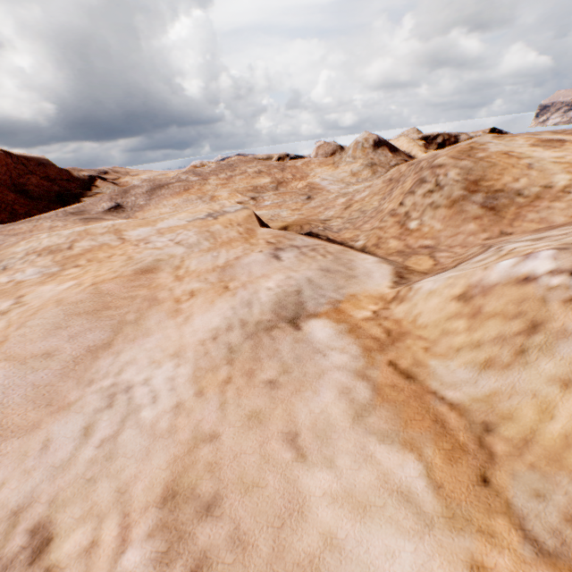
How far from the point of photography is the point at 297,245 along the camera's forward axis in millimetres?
5641

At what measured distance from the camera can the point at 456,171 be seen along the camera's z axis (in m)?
5.87

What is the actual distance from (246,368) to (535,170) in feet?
20.5

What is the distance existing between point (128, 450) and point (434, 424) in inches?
91.6

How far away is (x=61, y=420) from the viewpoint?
2555 millimetres

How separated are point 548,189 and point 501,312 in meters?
3.91

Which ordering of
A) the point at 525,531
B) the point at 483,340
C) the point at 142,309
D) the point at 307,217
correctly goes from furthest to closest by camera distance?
1. the point at 307,217
2. the point at 142,309
3. the point at 483,340
4. the point at 525,531

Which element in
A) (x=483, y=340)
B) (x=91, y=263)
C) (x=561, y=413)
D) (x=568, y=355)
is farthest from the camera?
(x=91, y=263)

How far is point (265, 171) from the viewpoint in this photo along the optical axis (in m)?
22.0

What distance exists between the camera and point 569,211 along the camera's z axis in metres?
4.38

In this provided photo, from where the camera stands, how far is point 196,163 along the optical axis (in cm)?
3953

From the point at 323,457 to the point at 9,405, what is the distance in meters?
2.96

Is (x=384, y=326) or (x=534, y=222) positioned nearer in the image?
(x=384, y=326)

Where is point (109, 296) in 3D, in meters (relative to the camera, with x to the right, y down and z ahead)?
(-2.68, 0.16, 4.34)

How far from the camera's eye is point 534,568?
1.44 m

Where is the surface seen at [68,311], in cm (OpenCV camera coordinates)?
(-303, 35, 398)

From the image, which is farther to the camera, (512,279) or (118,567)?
(512,279)

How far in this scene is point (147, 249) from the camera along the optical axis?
608 centimetres

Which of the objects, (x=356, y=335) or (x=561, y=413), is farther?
(x=356, y=335)

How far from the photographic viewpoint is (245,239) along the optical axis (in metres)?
6.11

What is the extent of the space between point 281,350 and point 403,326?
1.37 metres

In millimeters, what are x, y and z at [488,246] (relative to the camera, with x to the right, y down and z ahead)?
(2887, -567, 4078)

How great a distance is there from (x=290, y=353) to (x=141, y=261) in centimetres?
394
